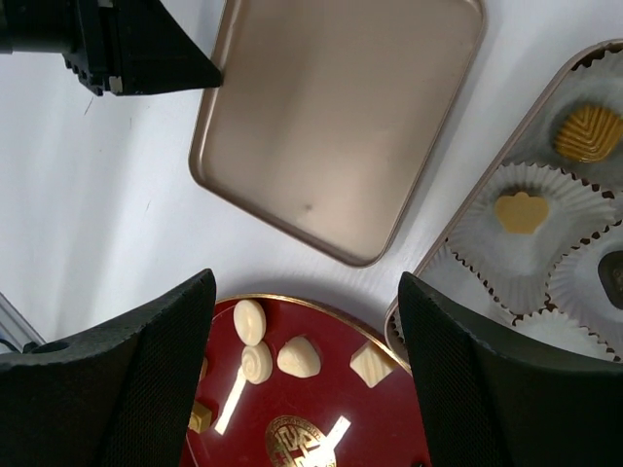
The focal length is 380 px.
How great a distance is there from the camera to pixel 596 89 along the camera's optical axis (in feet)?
0.63

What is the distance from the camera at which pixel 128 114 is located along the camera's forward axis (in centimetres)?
36.2

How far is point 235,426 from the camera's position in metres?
0.36

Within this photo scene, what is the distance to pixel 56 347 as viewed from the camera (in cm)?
7.5

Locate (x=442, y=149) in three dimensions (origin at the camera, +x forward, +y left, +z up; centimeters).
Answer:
(23.9, -8.1, 5.3)

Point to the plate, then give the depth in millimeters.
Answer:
[389,428], 283 millimeters

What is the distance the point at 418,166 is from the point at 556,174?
79 millimetres

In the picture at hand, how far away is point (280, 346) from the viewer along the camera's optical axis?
1.040 feet

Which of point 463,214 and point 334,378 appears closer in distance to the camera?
point 463,214

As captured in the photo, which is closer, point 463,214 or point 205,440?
point 463,214

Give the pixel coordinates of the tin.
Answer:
(575,310)

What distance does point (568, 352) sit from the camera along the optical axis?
75mm

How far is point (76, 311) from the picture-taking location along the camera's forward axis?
1.490ft

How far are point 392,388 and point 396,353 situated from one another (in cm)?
7.9

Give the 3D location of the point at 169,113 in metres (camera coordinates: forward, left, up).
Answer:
(0.337, 0.127, 0.106)

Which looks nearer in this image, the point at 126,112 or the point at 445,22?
the point at 445,22

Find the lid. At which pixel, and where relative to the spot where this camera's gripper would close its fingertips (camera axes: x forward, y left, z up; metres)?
(341, 118), offset (0.116, -0.022, 0.098)

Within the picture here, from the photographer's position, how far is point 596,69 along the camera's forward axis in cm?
18.3

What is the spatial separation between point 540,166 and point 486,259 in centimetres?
6.0

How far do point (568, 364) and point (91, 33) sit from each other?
0.27m
